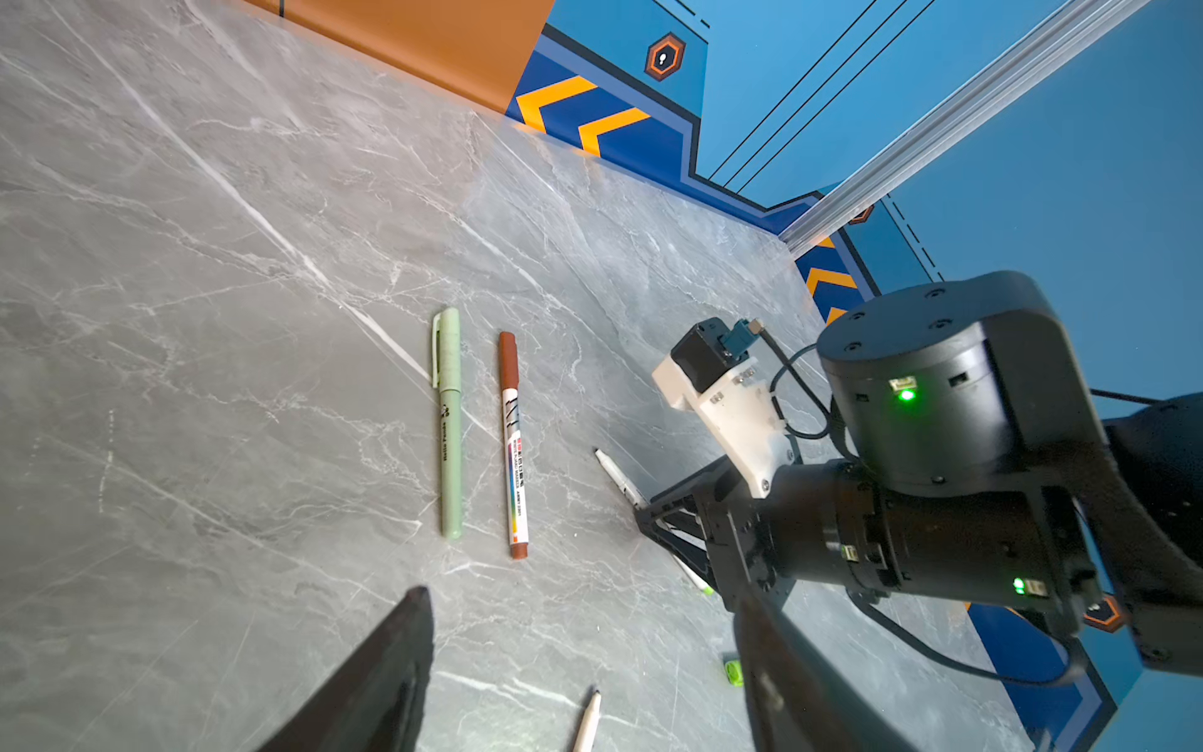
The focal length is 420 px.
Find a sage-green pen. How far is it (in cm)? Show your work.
Location: (445, 338)
Endpoints: (445, 309), (448, 538)
Apparent size = sqrt((448 - 445)^2 + (538 - 309)^2) = 229 px
True size ≈ 13.4 cm
Distance = focal length * true size / apparent size = 420 * 13.4 / 229 = 24.6 cm
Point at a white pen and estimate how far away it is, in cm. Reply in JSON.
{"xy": [616, 474], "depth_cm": 30.8}
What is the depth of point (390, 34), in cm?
37.9
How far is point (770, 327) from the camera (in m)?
0.573
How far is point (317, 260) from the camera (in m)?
0.257
